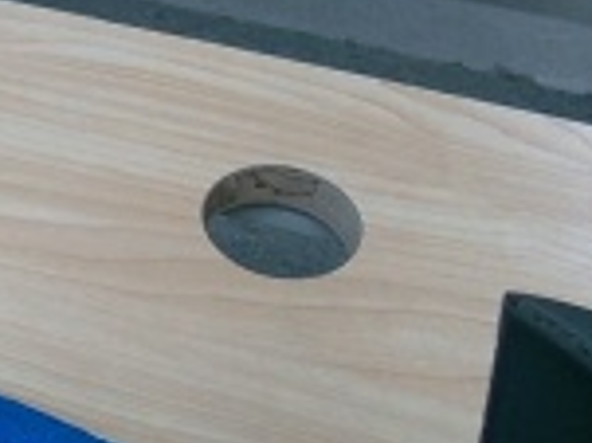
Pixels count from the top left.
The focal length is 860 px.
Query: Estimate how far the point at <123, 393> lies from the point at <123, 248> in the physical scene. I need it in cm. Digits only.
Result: 5.2
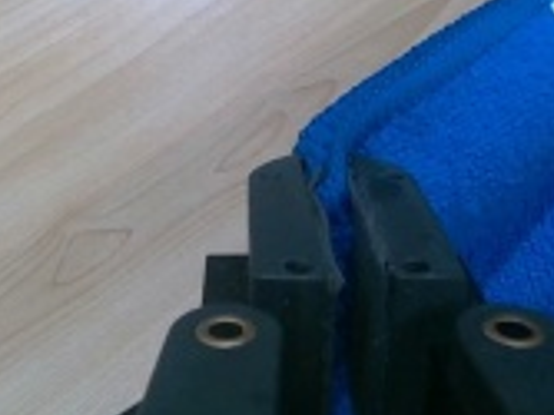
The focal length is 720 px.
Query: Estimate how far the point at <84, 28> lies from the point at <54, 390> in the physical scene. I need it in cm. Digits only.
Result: 15.2
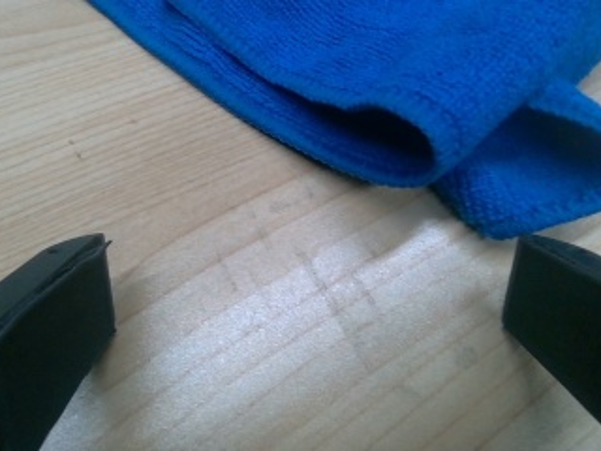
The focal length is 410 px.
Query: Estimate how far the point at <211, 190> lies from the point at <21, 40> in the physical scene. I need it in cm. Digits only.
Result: 9.3
